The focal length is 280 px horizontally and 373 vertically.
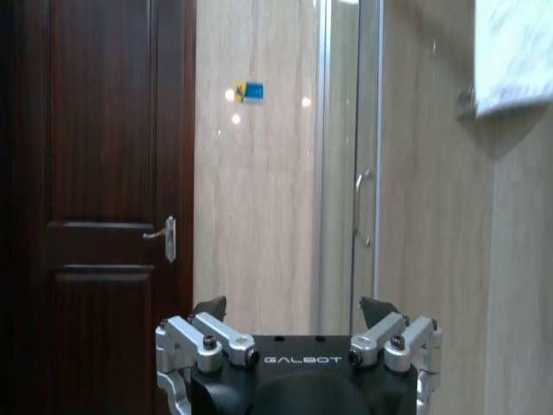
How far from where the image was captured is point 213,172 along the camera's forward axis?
1.149m

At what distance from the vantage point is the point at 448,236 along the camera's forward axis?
136.5cm

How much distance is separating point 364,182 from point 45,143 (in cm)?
127.7

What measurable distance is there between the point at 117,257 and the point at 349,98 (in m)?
1.101

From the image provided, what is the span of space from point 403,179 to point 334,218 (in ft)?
1.211

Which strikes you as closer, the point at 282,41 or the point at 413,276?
the point at 282,41

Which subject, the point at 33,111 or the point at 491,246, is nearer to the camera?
the point at 33,111

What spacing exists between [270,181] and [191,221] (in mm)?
345

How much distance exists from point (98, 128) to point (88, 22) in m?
0.332

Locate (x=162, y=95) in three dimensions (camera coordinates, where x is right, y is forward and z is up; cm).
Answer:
(-50.3, 121.2, 37.6)

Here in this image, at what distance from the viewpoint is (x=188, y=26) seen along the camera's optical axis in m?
1.119

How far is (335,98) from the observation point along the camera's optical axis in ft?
3.949

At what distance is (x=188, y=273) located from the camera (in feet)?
3.733

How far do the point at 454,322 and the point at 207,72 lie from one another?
144.8 centimetres

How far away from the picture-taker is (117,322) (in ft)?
3.992

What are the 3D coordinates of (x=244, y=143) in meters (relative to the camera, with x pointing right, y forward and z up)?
(-0.145, 1.163, 0.210)

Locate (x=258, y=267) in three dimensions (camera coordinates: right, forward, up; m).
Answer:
(-0.087, 1.198, -0.178)

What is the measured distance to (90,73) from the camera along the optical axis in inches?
46.41

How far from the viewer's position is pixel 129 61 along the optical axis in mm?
1196

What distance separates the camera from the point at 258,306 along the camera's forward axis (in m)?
1.208
